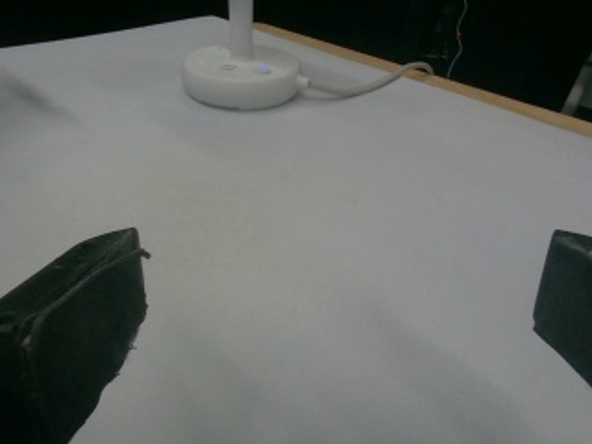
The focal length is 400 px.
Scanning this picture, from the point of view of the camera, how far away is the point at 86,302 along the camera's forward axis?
0.066m

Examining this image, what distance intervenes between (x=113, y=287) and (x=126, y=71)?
0.417 meters

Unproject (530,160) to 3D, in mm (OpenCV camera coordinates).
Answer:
(193, -51, 329)

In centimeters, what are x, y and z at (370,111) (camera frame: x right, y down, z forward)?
(7.1, -10.5, 38.2)

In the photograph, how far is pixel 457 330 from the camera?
0.193m

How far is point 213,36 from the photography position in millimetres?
538

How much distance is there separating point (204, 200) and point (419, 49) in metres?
2.066

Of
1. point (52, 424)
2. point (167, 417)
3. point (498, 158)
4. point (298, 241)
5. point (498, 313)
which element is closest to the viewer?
point (52, 424)

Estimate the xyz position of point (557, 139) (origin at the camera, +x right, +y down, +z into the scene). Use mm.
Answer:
(237, -75, 361)

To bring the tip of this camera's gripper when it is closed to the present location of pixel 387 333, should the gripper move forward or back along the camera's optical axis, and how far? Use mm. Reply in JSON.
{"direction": "forward", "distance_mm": 77}

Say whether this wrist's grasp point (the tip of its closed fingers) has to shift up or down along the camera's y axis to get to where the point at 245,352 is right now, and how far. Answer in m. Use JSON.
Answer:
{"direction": "down", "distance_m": 0.049}

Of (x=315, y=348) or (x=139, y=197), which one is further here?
(x=139, y=197)

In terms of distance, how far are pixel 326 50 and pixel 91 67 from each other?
28.1 centimetres

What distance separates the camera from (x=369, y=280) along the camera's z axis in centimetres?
21.5

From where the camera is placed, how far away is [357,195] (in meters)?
0.275

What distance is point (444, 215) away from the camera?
26.4 centimetres

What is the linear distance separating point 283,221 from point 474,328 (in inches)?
4.76

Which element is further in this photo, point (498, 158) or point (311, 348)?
point (498, 158)

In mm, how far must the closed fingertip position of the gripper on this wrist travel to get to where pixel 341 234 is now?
132

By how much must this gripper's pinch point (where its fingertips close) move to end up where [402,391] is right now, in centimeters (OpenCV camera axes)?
(3.6, 6.2, 5.5)

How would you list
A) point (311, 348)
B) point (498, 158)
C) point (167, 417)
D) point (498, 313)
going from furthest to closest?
point (498, 158) → point (498, 313) → point (311, 348) → point (167, 417)

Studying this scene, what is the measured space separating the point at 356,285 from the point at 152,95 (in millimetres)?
283

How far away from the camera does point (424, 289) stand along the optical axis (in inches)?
8.34

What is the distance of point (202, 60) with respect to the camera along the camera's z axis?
38.4cm

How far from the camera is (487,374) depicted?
17.6 centimetres

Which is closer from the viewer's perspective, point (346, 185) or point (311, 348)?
point (311, 348)

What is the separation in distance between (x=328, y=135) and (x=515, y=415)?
24.1cm
